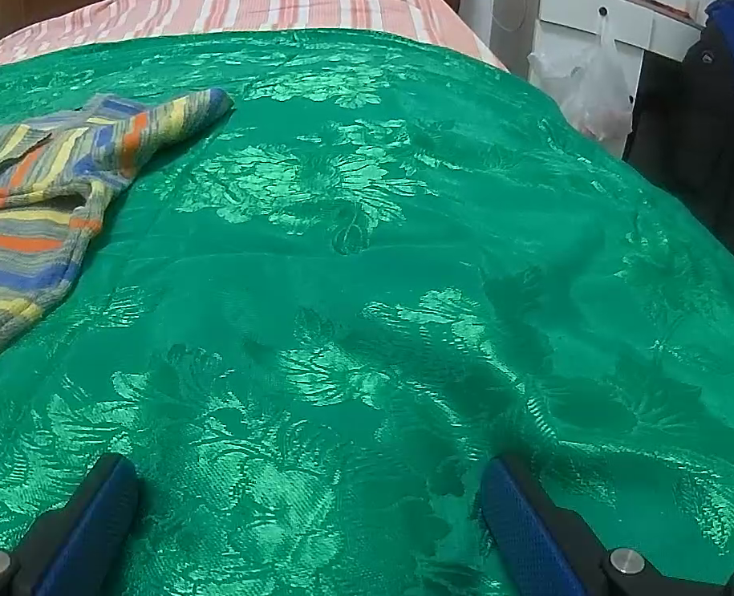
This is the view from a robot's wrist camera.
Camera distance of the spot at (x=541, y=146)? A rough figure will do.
~32 cm
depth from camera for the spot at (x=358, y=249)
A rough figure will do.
~19 cm
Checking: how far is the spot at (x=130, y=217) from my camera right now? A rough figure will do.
~21 cm
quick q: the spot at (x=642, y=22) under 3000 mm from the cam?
yes
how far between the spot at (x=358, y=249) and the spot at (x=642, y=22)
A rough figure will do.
~163 cm
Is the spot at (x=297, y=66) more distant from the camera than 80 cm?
no
